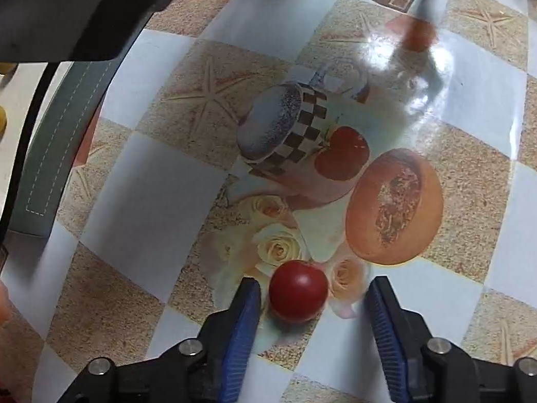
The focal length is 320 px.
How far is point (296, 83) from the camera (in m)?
0.149
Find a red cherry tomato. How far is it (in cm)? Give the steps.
Pixel: (299, 286)
Opposite edges: (283, 319), (311, 264)
Apparent size = √((311 − 283)² + (319 − 264)²) = 62 px
True size ≈ 2.3 cm
Depth = focal length × true size ÷ apparent size = 320 × 2.3 ÷ 62 = 11.9 cm
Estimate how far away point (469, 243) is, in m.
0.129
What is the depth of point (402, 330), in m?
0.080
